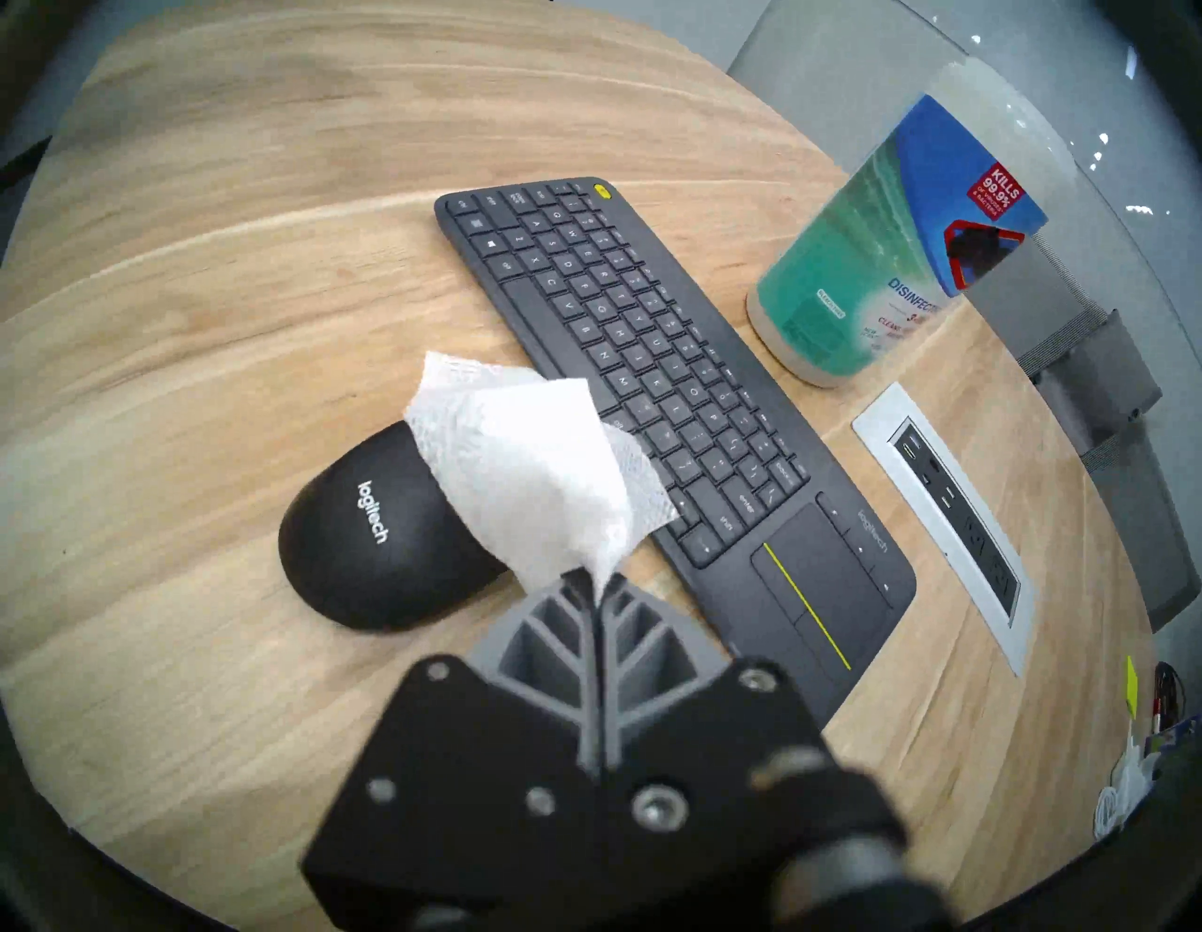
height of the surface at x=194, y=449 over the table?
0.0 cm
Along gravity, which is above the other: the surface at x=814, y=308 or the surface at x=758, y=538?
The surface at x=814, y=308
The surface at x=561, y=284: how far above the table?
1.8 cm
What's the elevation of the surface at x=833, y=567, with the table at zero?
1.7 cm
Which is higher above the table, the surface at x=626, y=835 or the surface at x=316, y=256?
The surface at x=626, y=835
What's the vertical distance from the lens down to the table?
18.4 cm
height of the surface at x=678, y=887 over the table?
13.8 cm
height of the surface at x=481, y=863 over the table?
12.7 cm
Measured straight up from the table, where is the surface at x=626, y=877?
13.5 cm
